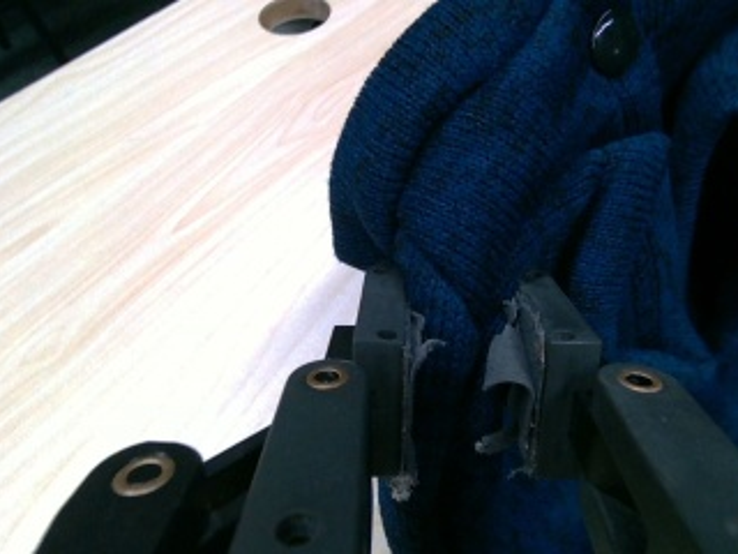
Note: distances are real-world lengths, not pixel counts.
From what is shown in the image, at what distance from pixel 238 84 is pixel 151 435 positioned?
0.215 metres

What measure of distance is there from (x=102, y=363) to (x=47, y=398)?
0.024 m

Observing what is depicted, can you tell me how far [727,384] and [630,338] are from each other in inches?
3.29

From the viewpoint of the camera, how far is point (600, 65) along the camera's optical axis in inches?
4.80

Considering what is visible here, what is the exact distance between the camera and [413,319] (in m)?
0.094

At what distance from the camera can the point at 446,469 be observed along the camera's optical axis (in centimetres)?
10.3

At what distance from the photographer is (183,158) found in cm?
28.6

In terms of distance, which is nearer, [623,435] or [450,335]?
[623,435]

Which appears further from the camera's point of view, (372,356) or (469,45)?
(469,45)

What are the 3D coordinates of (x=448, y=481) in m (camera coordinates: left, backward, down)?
(-0.017, -0.104, 0.043)

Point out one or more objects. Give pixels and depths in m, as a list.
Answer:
- dark button (612, 38): 0.121 m

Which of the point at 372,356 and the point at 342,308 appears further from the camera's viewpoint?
the point at 342,308

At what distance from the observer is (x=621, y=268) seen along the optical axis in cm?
10.9

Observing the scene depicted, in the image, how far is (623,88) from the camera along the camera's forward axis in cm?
12.5

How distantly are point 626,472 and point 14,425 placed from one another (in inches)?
9.18

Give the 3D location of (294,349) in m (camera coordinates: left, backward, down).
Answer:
(0.031, -0.215, 0.031)

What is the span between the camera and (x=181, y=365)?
0.713 ft

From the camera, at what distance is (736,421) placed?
0.172m
